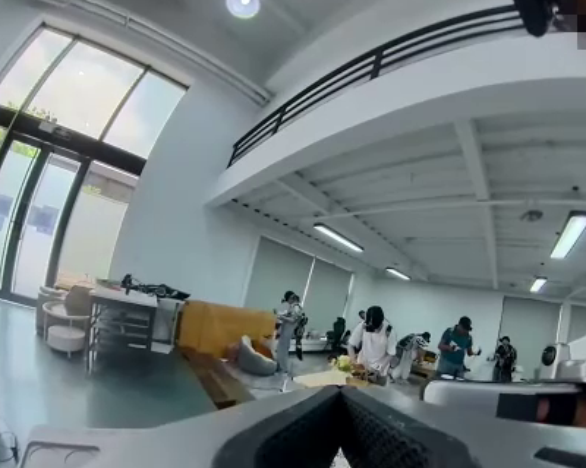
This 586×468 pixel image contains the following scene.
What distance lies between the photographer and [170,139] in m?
3.47

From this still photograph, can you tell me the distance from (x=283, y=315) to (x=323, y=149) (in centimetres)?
268.5

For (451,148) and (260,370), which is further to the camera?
(260,370)

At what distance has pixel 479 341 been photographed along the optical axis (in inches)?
139.92

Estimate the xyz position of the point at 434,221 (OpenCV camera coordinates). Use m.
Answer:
(1.780, -0.224, 2.498)

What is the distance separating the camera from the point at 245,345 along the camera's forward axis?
3.22 metres

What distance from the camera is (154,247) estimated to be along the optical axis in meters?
3.23

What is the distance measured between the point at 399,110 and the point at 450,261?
365.6 centimetres

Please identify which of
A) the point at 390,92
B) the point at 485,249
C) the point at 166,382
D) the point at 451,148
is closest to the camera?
the point at 390,92

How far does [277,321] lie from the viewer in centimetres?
424.0

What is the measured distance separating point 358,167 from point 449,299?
4.42 meters

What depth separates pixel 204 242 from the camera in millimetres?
3702

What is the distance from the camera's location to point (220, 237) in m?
3.88

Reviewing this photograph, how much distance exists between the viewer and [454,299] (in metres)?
4.28

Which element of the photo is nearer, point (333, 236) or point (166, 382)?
point (166, 382)

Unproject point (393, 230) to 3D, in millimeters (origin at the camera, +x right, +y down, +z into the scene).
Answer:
(1528, -97, 3200)

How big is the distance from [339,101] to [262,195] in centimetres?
208.4

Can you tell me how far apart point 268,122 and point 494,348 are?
646.5cm

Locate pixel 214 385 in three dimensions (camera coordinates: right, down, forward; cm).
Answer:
(-95.3, 164.6, 210.3)

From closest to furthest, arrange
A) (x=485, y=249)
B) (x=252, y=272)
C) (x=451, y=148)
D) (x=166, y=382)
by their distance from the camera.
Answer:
(x=451, y=148) < (x=166, y=382) < (x=485, y=249) < (x=252, y=272)

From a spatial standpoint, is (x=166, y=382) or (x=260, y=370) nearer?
(x=166, y=382)

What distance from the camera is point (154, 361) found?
84.73 inches

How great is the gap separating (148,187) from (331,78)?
2.91 meters
